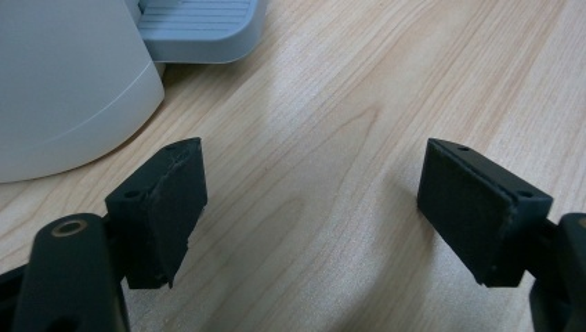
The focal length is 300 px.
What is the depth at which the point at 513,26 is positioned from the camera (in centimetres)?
14.2

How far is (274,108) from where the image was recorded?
12.0 cm

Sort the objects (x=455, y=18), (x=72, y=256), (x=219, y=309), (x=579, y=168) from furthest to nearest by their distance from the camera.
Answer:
1. (x=455, y=18)
2. (x=579, y=168)
3. (x=219, y=309)
4. (x=72, y=256)

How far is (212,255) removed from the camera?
0.314 ft

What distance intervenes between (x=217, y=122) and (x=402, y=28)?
97 millimetres

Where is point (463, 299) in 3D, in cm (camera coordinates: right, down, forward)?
(5.2, 4.1, 9.1)

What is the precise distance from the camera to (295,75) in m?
0.127

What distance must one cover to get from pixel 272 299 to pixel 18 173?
93 mm

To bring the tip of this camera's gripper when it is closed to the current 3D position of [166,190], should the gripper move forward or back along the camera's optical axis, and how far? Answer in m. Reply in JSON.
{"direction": "back", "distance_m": 0.037}

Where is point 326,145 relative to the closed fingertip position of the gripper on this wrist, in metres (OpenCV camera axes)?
(0.008, -0.003, 0.006)

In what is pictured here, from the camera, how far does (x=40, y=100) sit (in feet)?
0.264

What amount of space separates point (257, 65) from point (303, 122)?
1.36 inches

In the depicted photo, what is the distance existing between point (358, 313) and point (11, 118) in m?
0.112

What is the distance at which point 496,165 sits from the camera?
75mm

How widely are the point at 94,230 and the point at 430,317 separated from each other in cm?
9.2

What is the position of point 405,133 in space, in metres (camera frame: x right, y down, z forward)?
(0.044, -0.013, 0.116)

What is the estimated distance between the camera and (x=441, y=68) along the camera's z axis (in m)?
0.130

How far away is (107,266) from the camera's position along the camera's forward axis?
0.054 metres

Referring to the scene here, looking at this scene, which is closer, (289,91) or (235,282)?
(235,282)

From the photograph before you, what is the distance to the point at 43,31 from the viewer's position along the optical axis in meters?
0.070

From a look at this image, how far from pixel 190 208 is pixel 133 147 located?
47mm

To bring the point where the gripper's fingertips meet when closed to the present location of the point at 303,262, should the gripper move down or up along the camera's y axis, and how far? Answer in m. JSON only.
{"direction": "down", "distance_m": 0.035}

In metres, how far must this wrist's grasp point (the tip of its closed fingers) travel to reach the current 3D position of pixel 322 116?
0.020

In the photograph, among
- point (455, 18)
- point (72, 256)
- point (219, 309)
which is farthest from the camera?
point (455, 18)

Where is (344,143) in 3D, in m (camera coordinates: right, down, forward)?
(0.020, -0.009, 0.114)

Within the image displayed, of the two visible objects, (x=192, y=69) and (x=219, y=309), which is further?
(x=192, y=69)

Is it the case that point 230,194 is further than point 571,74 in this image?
No
